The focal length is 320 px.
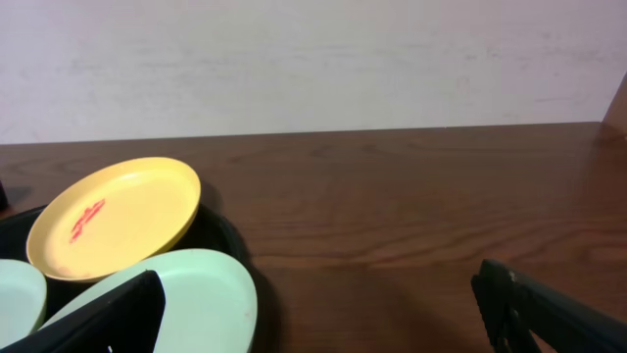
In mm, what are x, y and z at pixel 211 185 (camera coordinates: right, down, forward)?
(-149, 16, 477)

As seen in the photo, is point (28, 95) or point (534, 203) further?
point (28, 95)

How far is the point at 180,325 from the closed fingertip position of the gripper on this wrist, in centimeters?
22.4

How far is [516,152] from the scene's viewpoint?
1.770ft

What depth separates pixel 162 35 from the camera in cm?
51.7

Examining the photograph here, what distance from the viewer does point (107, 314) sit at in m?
0.07

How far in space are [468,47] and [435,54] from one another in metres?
0.06

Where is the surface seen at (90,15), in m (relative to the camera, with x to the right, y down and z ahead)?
(-0.349, -0.254, 0.499)

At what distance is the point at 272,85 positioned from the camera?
565mm

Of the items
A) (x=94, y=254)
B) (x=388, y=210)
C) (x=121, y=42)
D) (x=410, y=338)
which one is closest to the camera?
(x=410, y=338)

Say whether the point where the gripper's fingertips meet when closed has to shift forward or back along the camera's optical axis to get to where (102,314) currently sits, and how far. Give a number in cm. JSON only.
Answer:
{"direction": "back", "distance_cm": 2.2}

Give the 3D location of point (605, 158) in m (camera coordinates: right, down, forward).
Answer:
(0.480, -0.027, 0.511)

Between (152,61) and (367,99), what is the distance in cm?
38.1

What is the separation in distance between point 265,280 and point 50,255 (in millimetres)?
224

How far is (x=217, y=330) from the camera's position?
0.850 ft

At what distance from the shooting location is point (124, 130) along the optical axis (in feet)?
1.99

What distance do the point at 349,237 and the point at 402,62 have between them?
34.0 centimetres

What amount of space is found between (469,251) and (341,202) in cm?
16.5

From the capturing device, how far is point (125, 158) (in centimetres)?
56.0

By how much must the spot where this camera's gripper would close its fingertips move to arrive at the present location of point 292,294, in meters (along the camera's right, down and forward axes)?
(-0.017, 0.080, 0.210)

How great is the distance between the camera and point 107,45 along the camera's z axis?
0.52 meters

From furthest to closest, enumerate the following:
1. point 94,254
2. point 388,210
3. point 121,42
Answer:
point 121,42
point 388,210
point 94,254

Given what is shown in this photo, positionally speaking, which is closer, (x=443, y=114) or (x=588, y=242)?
(x=588, y=242)

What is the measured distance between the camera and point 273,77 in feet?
1.83

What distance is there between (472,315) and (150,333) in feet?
0.92

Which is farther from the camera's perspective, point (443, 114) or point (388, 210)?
point (443, 114)

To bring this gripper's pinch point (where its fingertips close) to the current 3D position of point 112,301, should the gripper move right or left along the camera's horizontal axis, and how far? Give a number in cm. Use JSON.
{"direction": "left", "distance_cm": 4.8}
